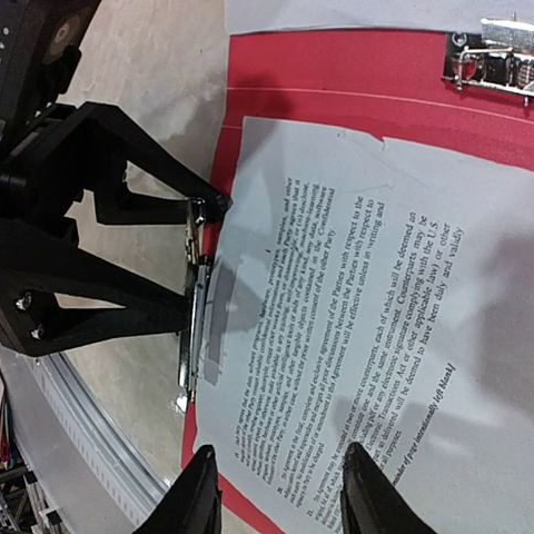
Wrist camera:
Across the image, toward the red cover near x=374, y=82, which way does the metal clip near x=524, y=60 need to go? Left or right?
a. right
b. left
Answer: b.
Does a 0.067 meters forward stroke of the gripper carry the fingertips past the red cover near x=374, y=82?
a. No
b. Yes
Answer: a.
